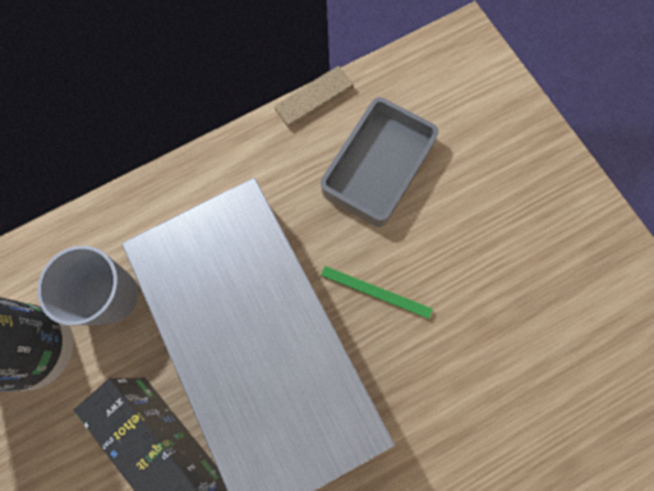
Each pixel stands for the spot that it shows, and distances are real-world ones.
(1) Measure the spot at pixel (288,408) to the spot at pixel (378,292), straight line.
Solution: 4.5 inches
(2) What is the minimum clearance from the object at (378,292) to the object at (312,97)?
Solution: 4.9 inches
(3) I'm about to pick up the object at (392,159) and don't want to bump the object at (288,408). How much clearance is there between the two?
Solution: 1.7 inches
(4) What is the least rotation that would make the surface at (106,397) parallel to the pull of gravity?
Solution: 90 degrees
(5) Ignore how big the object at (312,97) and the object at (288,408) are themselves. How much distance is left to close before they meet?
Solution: 2.6 inches
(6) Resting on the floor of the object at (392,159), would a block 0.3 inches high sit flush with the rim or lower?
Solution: yes
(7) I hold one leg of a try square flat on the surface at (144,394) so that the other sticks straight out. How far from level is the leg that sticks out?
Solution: 0 degrees
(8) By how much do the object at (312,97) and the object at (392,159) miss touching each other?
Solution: 1.1 inches
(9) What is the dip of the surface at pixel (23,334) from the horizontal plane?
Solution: 90 degrees
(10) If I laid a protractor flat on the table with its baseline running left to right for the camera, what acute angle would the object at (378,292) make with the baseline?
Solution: 23 degrees
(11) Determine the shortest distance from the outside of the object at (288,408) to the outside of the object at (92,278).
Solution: 0.4 inches
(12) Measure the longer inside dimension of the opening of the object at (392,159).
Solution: 3.4 inches
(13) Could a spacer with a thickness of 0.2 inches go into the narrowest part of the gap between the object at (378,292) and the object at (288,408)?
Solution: yes
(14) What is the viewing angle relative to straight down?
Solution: 15 degrees
